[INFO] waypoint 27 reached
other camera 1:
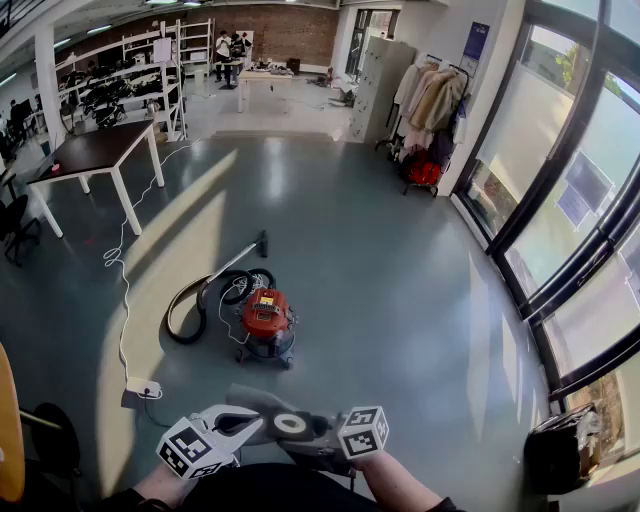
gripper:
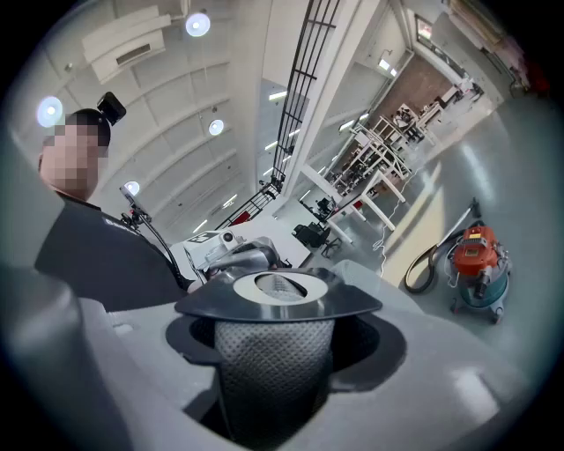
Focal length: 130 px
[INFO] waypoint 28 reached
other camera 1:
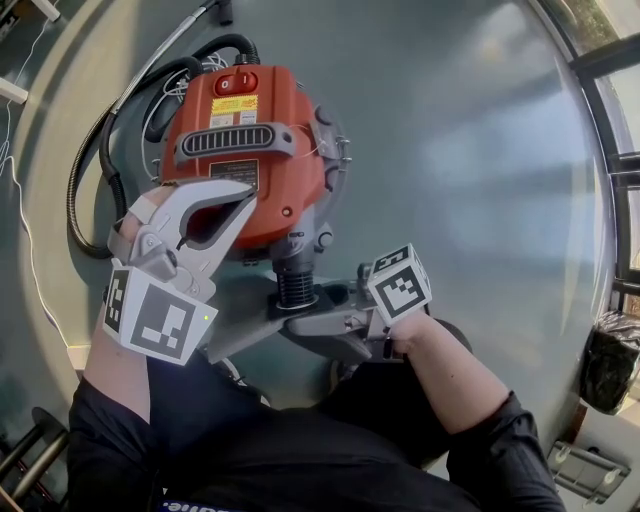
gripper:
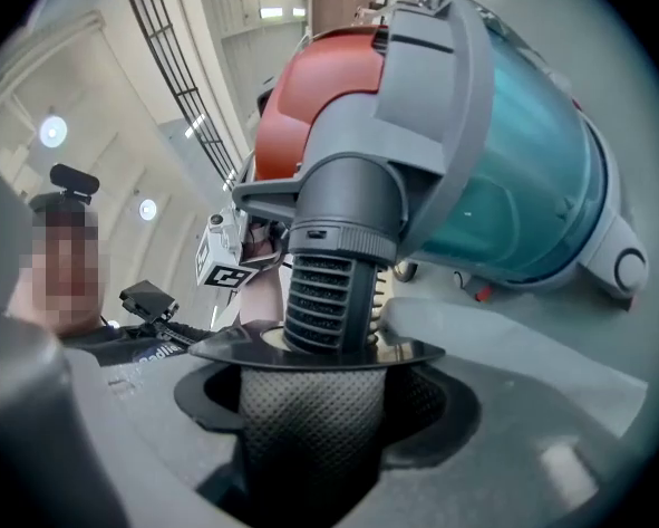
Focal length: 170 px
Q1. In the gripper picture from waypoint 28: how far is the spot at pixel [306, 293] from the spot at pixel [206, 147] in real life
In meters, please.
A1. 4.92 m

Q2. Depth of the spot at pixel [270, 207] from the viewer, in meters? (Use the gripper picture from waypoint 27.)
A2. 6.45 m

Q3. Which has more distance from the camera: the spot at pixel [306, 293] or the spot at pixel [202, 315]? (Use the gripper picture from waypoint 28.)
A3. The spot at pixel [202, 315]

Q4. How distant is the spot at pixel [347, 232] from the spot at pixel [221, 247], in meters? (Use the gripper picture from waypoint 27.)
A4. 3.69 m

